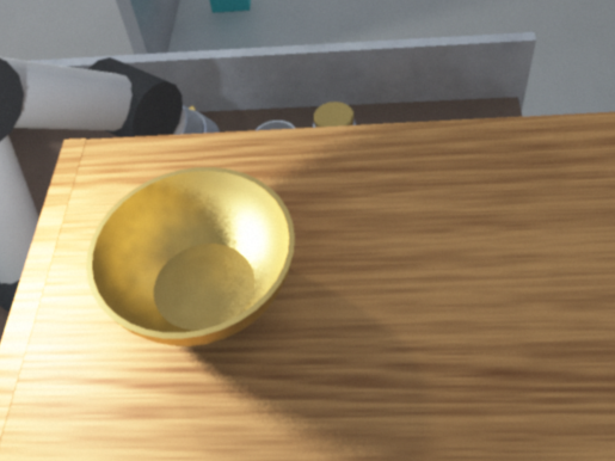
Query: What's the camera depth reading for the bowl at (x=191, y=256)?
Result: About 0.406 m
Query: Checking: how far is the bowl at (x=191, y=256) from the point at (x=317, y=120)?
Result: About 0.638 m
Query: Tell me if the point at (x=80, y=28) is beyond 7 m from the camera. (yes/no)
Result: No
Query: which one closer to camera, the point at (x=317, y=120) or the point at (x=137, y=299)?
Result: The point at (x=137, y=299)
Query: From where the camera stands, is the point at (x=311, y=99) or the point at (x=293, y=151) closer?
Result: The point at (x=293, y=151)
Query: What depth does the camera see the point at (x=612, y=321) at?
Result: About 0.365 m
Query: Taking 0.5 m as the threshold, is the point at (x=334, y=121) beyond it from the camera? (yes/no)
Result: Yes
